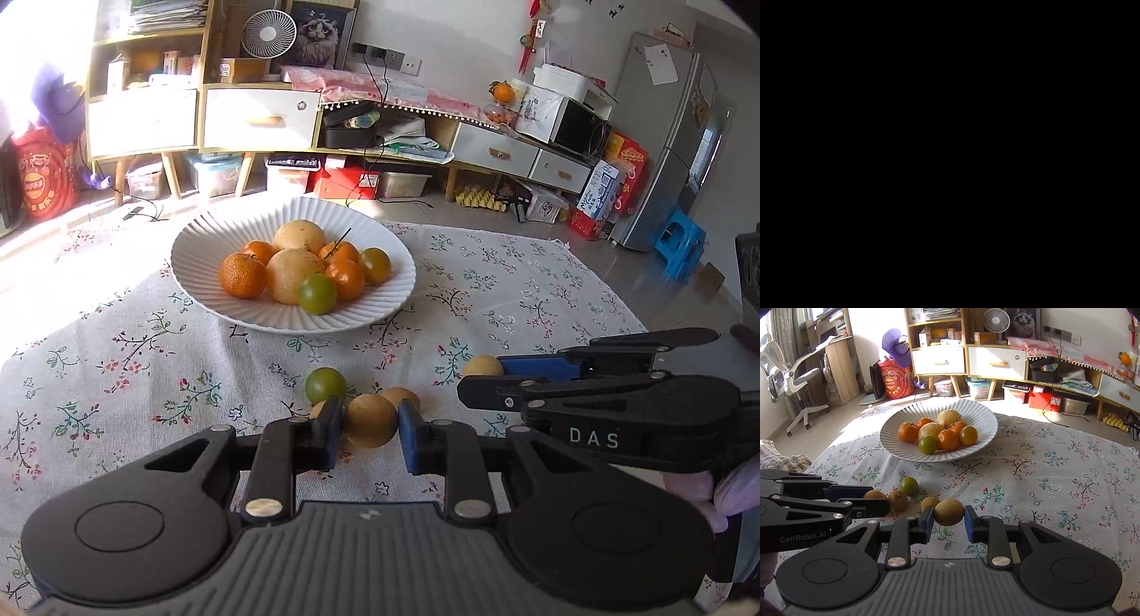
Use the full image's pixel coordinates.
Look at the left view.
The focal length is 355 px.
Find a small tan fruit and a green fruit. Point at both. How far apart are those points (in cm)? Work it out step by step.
Small tan fruit: pixel (370, 420), depth: about 13.5 cm
Green fruit: pixel (325, 384), depth: about 21.2 cm
Difference in the image plane: about 2.6 cm
Depth difference = 21.2 - 13.5 = 7.7 cm
Total distance = sqrt(difference in the image plane^2 + depth difference^2) = sqrt(2.6^2 + 7.7^2) = 8.1 cm
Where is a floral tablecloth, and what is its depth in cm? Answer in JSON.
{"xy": [142, 379], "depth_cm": 19.4}
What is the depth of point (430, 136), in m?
1.217
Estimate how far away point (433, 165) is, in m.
1.233
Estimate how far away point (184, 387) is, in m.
0.201
